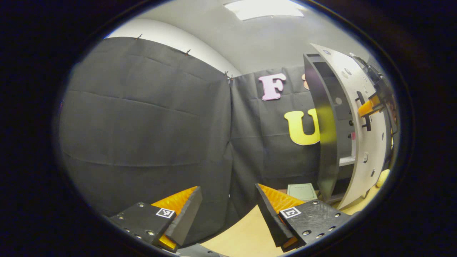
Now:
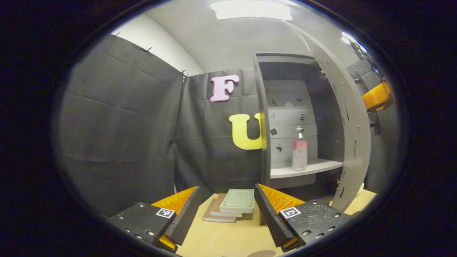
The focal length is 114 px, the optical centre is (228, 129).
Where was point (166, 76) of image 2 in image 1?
[213, 77]
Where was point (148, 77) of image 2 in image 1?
[197, 79]
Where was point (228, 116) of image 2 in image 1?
[283, 114]
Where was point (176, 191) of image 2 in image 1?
[229, 191]
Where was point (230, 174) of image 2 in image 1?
[287, 170]
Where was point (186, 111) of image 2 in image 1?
[240, 111]
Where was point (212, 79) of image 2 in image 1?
[260, 78]
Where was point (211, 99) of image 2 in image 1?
[263, 98]
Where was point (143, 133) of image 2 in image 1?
[201, 134]
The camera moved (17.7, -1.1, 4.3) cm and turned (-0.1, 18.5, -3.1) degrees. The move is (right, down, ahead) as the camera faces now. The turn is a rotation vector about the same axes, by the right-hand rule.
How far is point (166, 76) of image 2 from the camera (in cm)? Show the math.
In image 1: (213, 77)
Lens distortion: too large to triangulate
Depth ≈ 93.1 cm
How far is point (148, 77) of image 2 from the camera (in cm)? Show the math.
In image 1: (197, 79)
Lens distortion: too large to triangulate
Depth ≈ 70.6 cm
